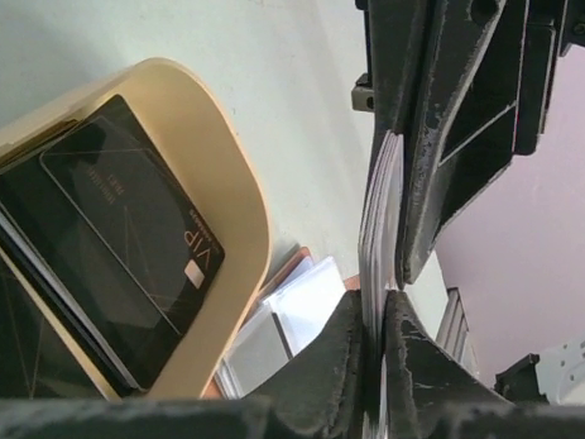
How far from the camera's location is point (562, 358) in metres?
0.493

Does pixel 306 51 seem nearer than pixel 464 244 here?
Yes

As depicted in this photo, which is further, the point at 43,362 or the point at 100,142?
the point at 100,142

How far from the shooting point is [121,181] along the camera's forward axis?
217mm

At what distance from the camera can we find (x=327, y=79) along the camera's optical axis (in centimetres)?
52.5

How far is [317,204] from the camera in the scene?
43.3 cm

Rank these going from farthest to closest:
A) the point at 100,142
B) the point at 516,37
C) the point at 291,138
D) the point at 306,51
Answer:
1. the point at 306,51
2. the point at 291,138
3. the point at 100,142
4. the point at 516,37

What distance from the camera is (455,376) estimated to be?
8.3 cm

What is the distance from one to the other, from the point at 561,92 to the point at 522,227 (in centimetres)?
20.8

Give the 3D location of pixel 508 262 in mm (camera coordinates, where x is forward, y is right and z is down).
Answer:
(826, 345, 69)

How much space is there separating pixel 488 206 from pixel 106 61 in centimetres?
68.1

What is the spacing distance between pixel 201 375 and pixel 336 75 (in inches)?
16.25

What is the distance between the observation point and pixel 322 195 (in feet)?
1.471

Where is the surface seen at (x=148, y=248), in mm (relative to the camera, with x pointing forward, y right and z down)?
(221, -54, 11)

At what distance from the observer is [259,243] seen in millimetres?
260

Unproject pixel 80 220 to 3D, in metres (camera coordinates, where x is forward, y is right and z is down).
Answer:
(0.195, -0.070, 0.001)

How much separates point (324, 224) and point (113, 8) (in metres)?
0.221

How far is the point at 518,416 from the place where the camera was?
3.1cm

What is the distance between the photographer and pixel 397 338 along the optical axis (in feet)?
0.330

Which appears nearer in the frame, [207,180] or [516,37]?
[516,37]

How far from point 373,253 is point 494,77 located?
8.5 centimetres

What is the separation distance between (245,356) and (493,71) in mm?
184

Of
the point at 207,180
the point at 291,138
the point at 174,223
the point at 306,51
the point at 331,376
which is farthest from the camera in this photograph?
the point at 306,51
